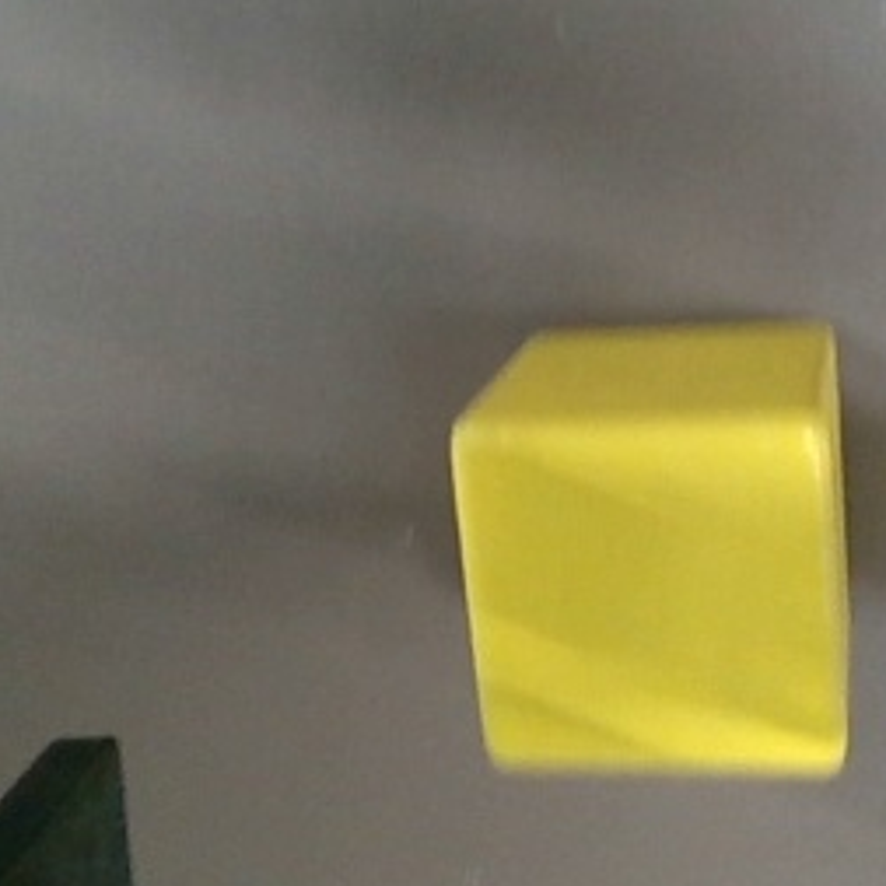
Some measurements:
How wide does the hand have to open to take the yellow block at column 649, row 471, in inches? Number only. 1.9
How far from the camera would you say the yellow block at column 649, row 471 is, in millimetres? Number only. 171
